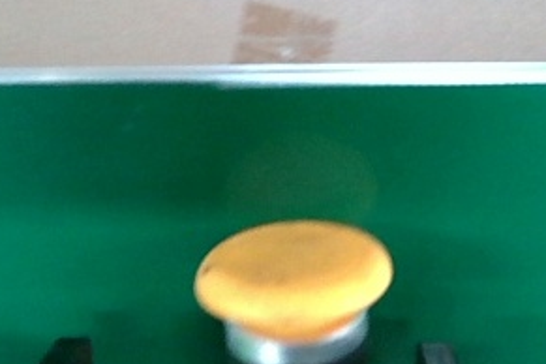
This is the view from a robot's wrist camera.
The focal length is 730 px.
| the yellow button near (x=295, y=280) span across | 38 millimeters |
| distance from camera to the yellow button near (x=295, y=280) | 139 millimeters |
